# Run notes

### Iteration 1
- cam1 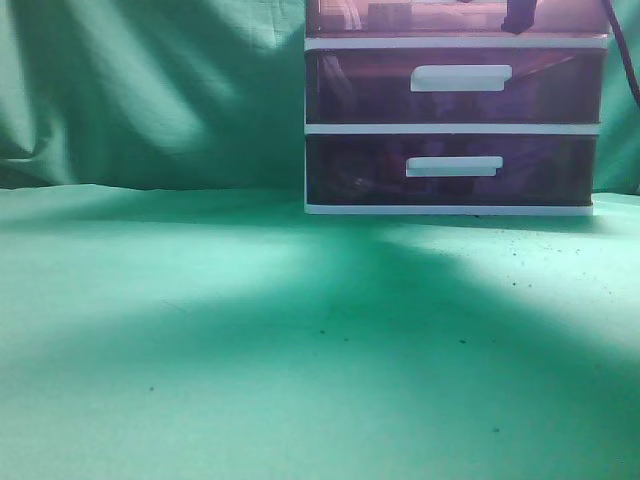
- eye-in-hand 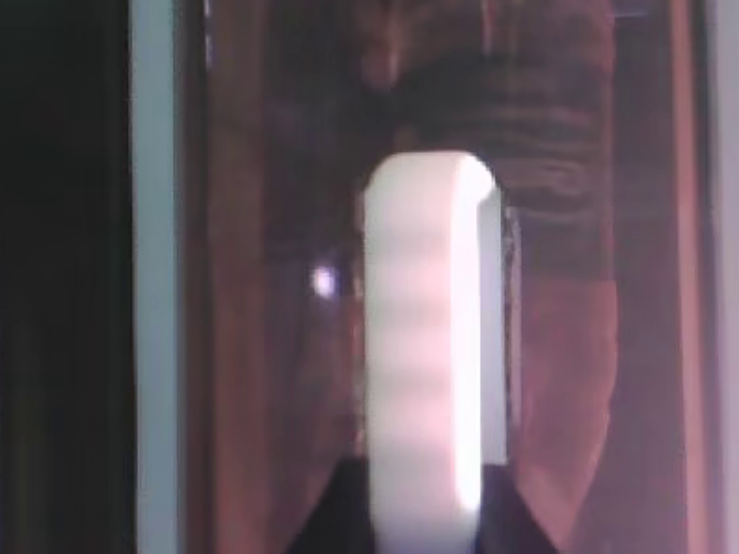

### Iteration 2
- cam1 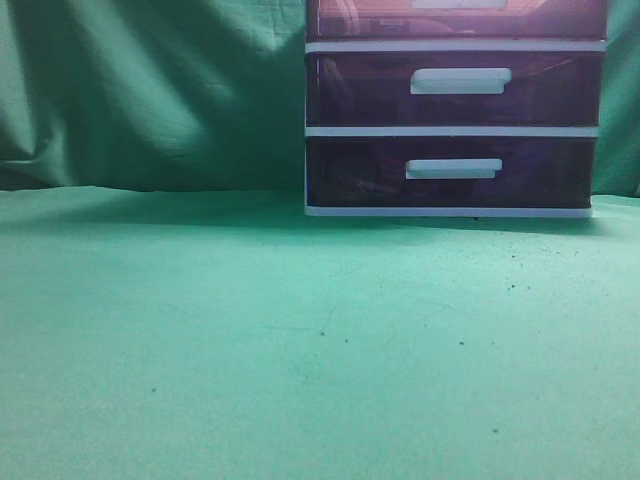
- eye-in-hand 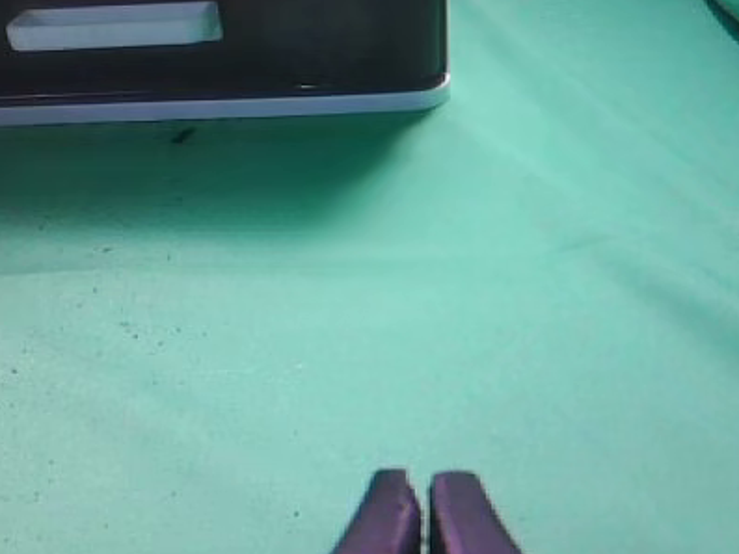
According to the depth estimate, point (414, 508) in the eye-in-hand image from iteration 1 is 9.9 cm from the camera.
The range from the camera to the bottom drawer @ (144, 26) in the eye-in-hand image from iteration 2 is 46.1 cm.
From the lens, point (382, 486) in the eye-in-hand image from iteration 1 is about 9.9 cm away.
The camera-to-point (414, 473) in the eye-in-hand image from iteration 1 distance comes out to 9.9 cm.
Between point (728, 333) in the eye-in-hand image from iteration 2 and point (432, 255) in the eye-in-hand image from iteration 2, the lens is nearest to point (728, 333) in the eye-in-hand image from iteration 2.
